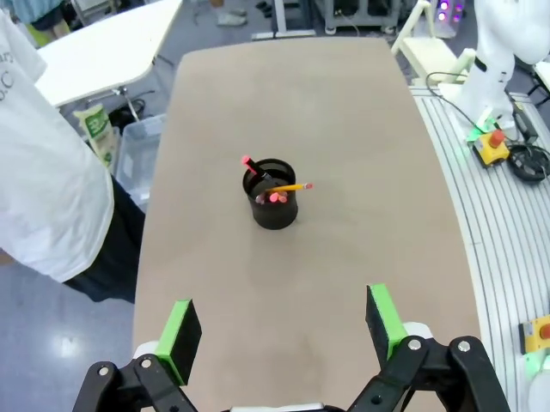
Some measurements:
range to the holder @ (272, 197): 44.8 centimetres
Distance (point (412, 217), the holder @ (272, 197)): 27.0 centimetres
the pens @ (289, 187) camera range: 46.3 centimetres
